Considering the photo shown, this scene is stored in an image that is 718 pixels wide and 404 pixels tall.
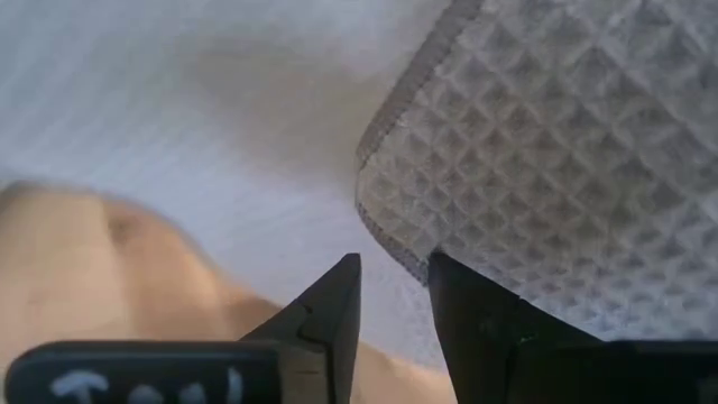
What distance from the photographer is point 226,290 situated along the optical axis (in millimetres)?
229

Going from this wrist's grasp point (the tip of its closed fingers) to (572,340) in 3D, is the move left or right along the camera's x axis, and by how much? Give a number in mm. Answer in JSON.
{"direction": "right", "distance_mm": 23}

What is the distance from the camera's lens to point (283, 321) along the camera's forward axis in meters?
0.065

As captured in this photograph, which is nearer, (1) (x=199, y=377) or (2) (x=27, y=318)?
(1) (x=199, y=377)

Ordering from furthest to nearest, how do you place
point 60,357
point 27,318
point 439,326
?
point 27,318
point 439,326
point 60,357

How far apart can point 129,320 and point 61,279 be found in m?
0.048

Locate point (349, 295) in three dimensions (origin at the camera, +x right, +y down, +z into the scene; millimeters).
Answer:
(-3, 19, 78)

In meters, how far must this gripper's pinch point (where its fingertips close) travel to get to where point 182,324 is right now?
0.159

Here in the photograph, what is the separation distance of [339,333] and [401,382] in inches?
6.94

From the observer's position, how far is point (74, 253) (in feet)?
0.717

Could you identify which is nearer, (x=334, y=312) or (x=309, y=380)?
(x=309, y=380)

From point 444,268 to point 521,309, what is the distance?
0.084ft

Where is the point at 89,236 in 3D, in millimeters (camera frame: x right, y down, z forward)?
(-172, 20, 228)

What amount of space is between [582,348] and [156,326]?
0.725ft

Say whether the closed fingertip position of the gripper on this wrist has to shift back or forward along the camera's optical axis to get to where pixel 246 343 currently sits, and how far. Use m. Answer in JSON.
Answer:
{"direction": "back", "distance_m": 0.073}

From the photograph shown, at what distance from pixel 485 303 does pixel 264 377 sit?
0.164 ft

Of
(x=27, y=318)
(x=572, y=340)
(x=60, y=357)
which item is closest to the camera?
(x=60, y=357)

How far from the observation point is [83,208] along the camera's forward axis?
23.9 cm

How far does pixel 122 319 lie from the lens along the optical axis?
20.2 cm

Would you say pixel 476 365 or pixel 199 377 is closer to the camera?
pixel 199 377

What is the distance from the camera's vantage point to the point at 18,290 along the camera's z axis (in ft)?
0.651

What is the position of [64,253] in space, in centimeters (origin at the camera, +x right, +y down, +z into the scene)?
(-17.8, 2.9, 21.7)

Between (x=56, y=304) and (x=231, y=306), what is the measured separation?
0.300 feet

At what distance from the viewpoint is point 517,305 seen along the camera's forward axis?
0.071m

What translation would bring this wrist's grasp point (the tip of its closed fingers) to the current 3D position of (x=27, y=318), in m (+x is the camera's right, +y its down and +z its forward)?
(-0.187, 0.042, 0.082)

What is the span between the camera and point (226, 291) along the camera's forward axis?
228 millimetres

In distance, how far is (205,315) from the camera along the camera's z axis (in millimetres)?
215
